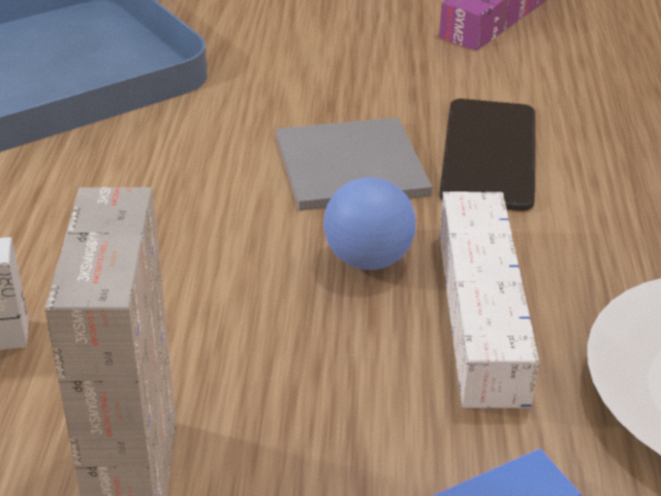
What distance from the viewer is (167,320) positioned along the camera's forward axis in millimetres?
767

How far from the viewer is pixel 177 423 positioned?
0.692 metres

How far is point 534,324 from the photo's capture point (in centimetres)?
76.9

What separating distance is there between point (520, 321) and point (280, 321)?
167mm

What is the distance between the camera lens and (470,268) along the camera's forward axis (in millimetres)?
750

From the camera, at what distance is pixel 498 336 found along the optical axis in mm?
697

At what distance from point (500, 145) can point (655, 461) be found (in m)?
0.345

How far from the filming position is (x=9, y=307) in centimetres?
72.1

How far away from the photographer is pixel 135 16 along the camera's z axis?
112.2cm

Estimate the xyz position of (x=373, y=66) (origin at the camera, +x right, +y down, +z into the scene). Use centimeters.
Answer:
(4.1, -17.2, 105.5)

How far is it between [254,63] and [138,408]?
1.865 feet

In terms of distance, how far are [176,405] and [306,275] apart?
15.3 centimetres

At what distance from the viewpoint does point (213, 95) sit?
39.67 inches

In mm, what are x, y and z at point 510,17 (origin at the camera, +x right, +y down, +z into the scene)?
(182, -233, 1116)

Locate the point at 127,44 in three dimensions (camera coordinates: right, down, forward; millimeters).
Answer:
(-195, -195, 1074)

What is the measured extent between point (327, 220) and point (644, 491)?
0.284 m

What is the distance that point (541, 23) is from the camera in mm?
1134
